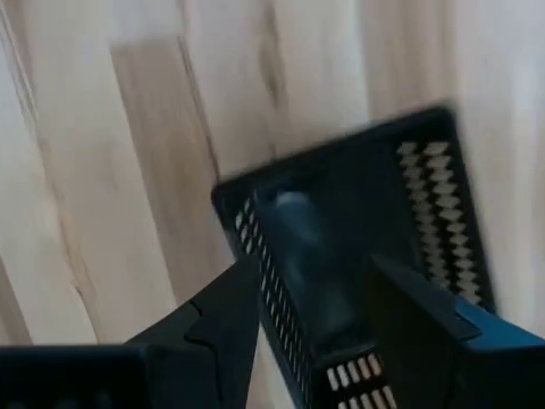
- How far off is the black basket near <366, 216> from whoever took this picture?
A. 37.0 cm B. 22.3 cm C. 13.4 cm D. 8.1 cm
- B
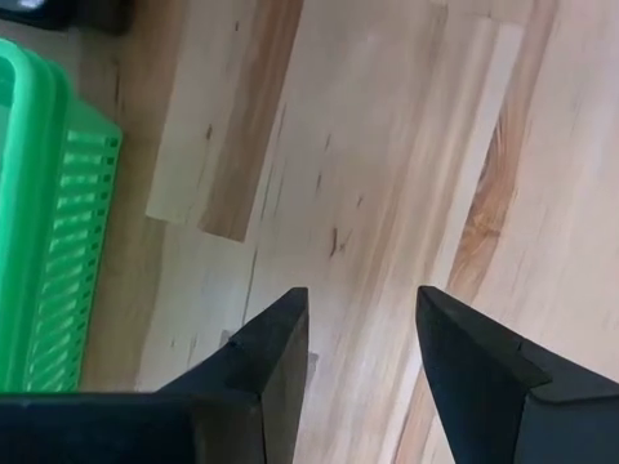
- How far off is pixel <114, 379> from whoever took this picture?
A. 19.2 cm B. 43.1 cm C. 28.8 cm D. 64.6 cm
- A
